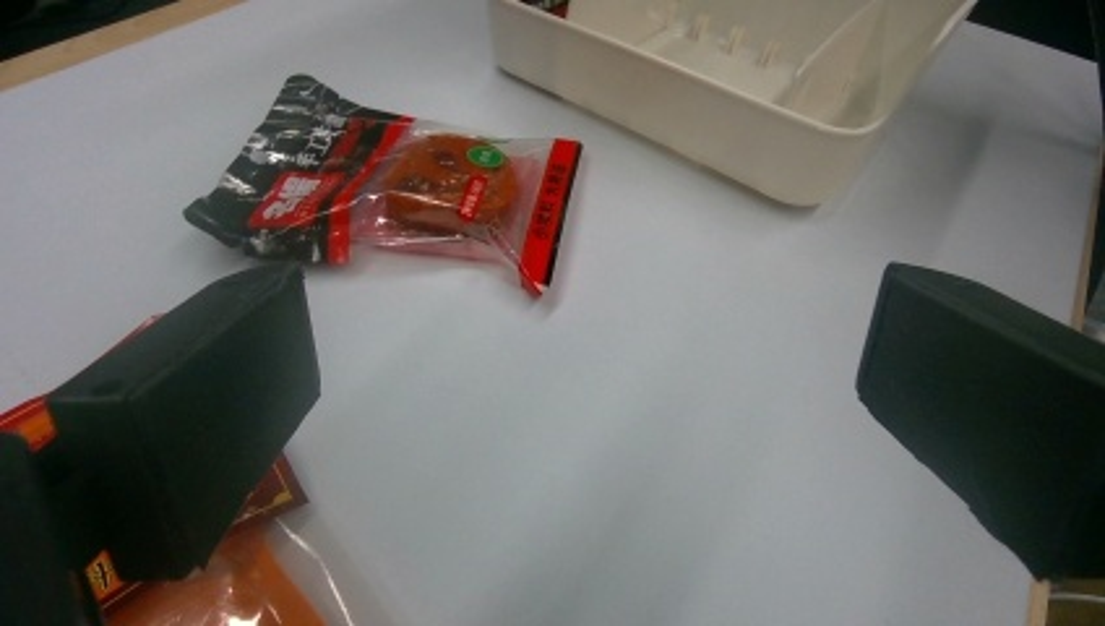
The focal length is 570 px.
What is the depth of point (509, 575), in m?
0.170
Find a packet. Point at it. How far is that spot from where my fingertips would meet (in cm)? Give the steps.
Where the fingertips would meet: pixel (577, 288), depth: about 10.8 cm
Packet: pixel (347, 176), depth: about 25.5 cm
Ahead = object depth - fingertip depth = 25.5 - 10.8 = 14.7 cm
Right of the fingertips: about -9.7 cm
Down from the fingertips: about -5.7 cm
Total distance = sqrt(ahead^2 + right^2 + down^2) = sqrt(14.7^2 + (-9.7)^2 + (-5.7)^2) = 18.5 cm
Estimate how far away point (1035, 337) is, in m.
0.063
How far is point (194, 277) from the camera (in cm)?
23.3
